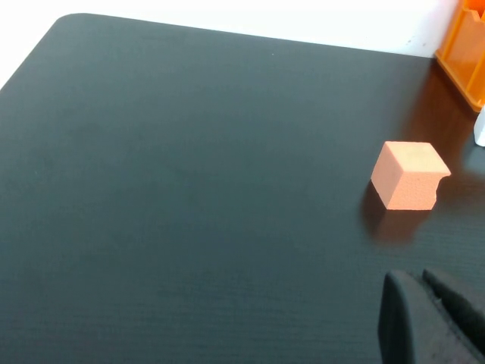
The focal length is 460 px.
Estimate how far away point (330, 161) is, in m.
0.378
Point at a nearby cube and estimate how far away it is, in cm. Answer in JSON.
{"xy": [409, 177], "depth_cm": 32.2}
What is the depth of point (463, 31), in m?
0.516
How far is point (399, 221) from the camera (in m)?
0.332
